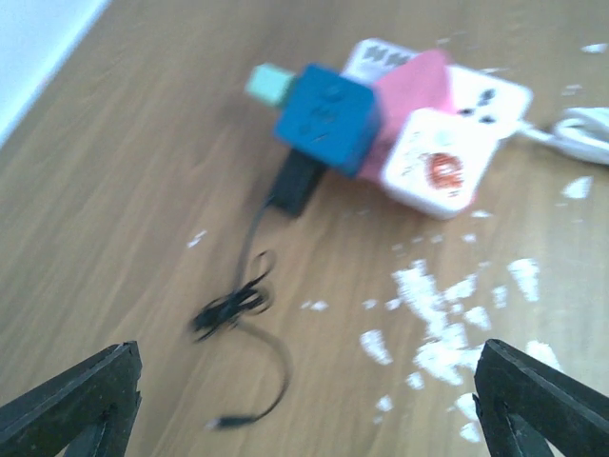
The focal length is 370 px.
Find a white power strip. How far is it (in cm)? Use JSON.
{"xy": [580, 135], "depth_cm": 31.0}
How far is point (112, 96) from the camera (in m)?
0.415
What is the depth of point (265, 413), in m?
0.265
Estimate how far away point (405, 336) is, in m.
0.279
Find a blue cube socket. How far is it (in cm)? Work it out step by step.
Location: (330, 121)
Opposite edges: (288, 98), (373, 138)
Size in pixels = √((373 − 288)² + (138 − 98)²) = 94 px
Physical size ≈ 7.0 cm
Distance from the camera = focal length × physical size ÷ size in pixels = 370 × 7.0 ÷ 94 = 27.6 cm
